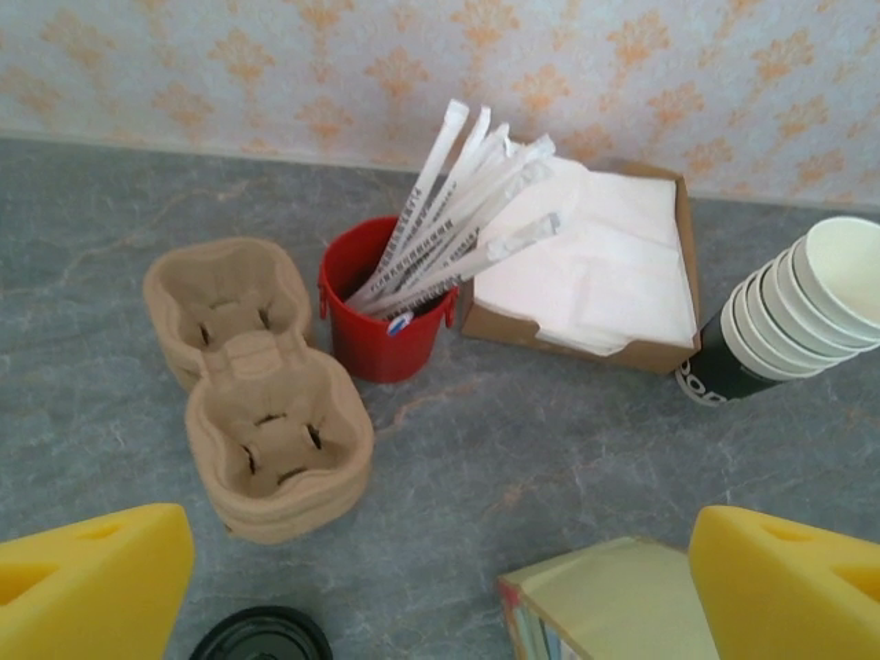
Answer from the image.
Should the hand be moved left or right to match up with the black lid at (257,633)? That's left.
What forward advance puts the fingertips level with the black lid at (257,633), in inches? Close to 6.0 in.
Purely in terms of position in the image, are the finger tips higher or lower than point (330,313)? In the image, the finger tips appear lower than point (330,313).
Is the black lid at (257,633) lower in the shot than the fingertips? Yes.
